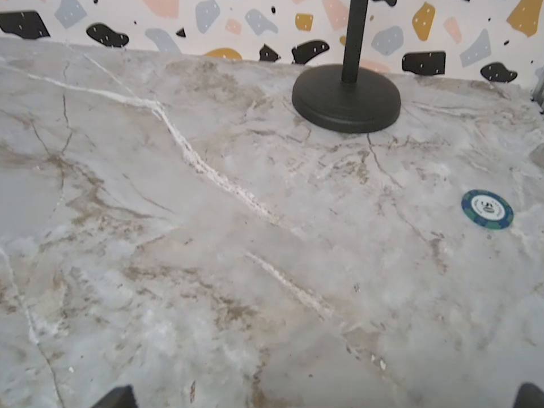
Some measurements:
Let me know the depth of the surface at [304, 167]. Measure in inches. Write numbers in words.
Thirteen inches.
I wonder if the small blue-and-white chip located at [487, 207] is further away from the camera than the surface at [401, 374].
Yes.
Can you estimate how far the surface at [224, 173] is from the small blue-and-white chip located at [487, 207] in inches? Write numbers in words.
Eight inches.
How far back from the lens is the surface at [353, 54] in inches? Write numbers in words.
Fourteen inches.
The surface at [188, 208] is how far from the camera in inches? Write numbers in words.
Eleven inches.
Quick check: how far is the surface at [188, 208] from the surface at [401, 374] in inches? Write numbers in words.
Seven inches.
